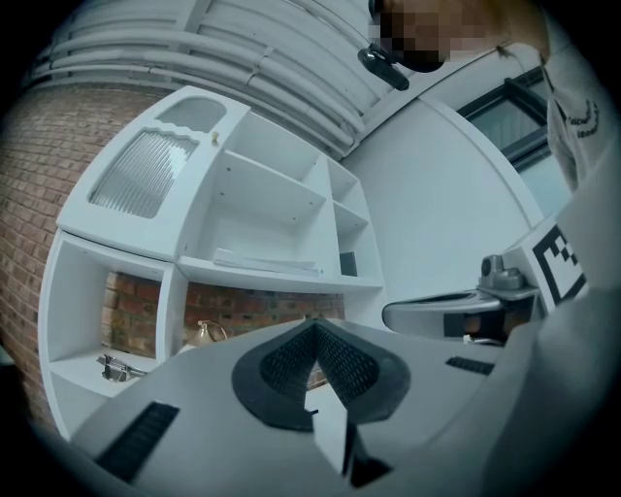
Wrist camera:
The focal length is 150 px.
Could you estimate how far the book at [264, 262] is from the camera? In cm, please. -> around 30.2 cm
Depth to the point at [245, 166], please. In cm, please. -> around 38.6 cm
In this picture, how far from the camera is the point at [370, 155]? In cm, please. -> around 121.6 cm
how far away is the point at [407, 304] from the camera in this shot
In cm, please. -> around 11.1 cm
